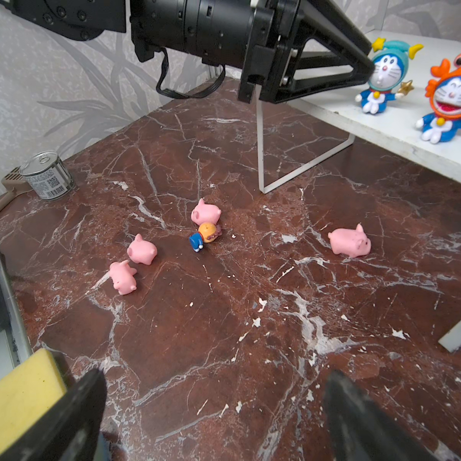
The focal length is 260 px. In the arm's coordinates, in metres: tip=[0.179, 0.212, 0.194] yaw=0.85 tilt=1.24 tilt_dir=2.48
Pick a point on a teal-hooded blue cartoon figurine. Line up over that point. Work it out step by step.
Teal-hooded blue cartoon figurine: at (393, 53)
Going straight down, the gripper lands at: (248, 450)
Error right in the picture ≈ 0.150 m
Error up in the picture ≈ 0.201 m
Picture right, in the arm's axes = (cos(yaw), sin(yaw)) = (cos(0.85), sin(0.85)) = (0.660, 0.751)
Picture up, in the arm's axes = (-sin(yaw), cos(yaw)) = (-0.751, 0.660)
Move = error right × picture right + error up × picture up = 0.150 × (0.660, 0.751) + 0.201 × (-0.751, 0.660) = (-0.052, 0.245) m
Target = tip + move = (0.179, 0.212) + (-0.052, 0.245) = (0.127, 0.457) m
Length of the move = √((-0.052)² + 0.245²) = 0.250 m
Lined up before moving (within 0.02 m)? 0.250 ≥ 0.02, so no
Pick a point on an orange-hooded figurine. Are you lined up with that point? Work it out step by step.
Orange-hooded figurine: at (460, 93)
Going straight down, the gripper lands at: (248, 450)
Error right in the picture ≈ 0.167 m
Error up in the picture ≈ 0.145 m
Picture right, in the arm's axes = (cos(yaw), sin(yaw)) = (cos(0.85), sin(0.85)) = (0.660, 0.751)
Picture up, in the arm's axes = (-sin(yaw), cos(yaw)) = (-0.751, 0.660)
Move = error right × picture right + error up × picture up = 0.167 × (0.660, 0.751) + 0.145 × (-0.751, 0.660) = (0.001, 0.221) m
Target = tip + move = (0.179, 0.212) + (0.001, 0.221) = (0.180, 0.433) m
Length of the move = √(0.001² + 0.221²) = 0.221 m
Lined up (within 0.02 m)? 0.221 ≥ 0.02, so no
